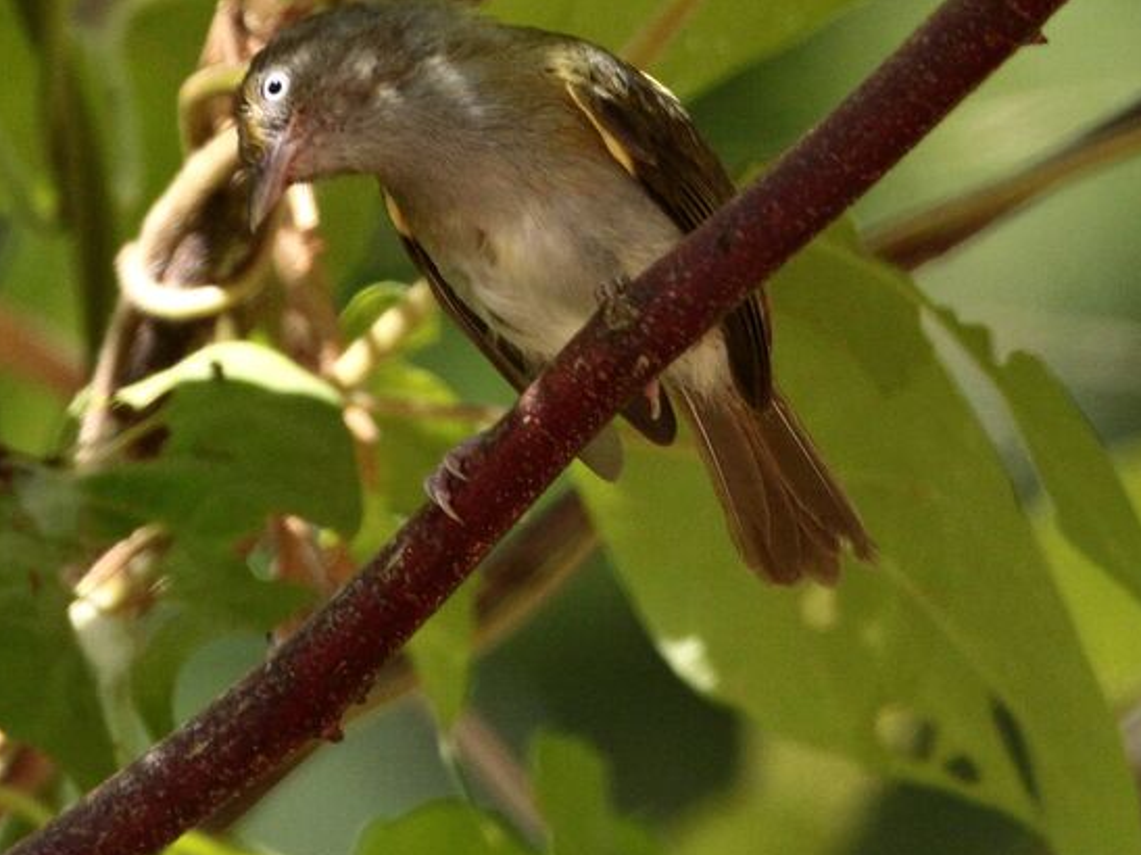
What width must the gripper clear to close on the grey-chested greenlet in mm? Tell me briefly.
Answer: Best guess: 46 mm.
